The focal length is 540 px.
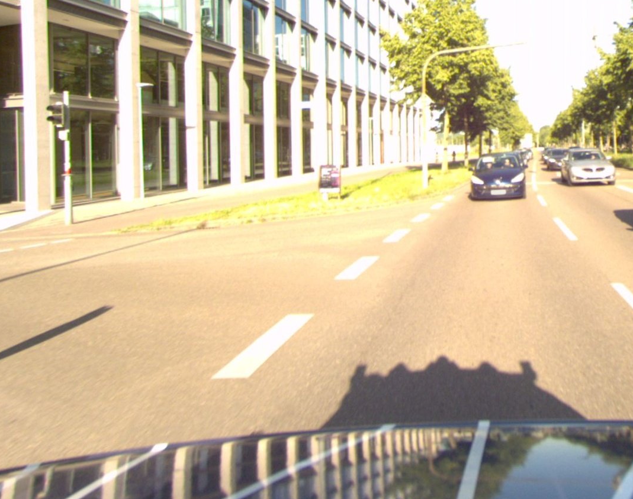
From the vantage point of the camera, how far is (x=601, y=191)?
57.0 feet

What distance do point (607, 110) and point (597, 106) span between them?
2632 mm

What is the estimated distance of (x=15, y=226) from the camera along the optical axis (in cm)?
1798

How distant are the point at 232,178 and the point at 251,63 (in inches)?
326

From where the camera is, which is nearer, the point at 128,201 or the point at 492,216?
the point at 492,216

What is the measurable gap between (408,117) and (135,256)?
57149 mm

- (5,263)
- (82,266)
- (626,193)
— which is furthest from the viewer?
(626,193)

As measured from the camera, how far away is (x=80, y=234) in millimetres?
15680

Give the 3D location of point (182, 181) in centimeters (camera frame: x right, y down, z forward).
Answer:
(-693, -402, 3386)

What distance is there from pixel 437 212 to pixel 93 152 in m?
16.1

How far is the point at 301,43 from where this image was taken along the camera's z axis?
3683cm

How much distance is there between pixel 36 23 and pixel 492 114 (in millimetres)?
36182

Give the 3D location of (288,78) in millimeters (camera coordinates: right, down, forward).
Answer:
(-1665, -11543, 37490)

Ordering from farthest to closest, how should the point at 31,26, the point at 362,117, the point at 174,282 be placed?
the point at 362,117 → the point at 31,26 → the point at 174,282

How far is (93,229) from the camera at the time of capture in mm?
16542

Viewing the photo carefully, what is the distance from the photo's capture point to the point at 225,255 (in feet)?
34.1

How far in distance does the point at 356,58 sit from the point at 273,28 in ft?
49.5

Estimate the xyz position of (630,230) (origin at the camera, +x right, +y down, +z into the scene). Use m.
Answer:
(5.97, -0.23, 9.27)

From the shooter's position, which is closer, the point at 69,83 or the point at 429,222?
the point at 429,222

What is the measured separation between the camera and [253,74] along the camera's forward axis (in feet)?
117

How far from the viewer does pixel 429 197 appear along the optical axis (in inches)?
723

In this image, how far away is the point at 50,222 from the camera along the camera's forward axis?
18693 mm

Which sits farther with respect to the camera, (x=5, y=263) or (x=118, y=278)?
(x=5, y=263)
